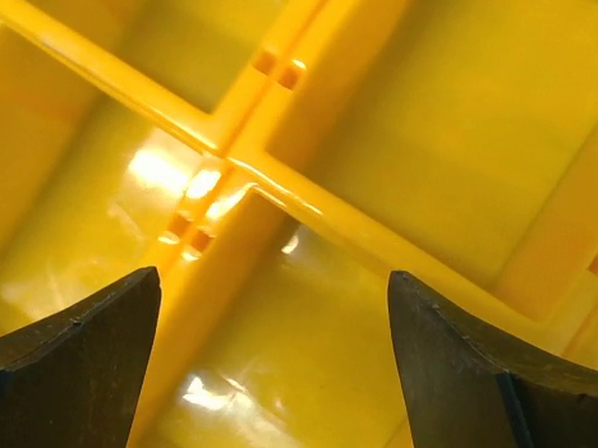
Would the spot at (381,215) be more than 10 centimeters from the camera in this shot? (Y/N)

Y.

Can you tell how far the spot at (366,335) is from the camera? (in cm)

23.5 centimeters.

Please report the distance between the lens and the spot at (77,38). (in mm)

180 millimeters.

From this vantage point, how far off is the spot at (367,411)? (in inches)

9.2 inches.

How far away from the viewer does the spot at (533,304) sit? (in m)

0.167 meters.

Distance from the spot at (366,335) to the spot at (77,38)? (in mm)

173 millimeters.

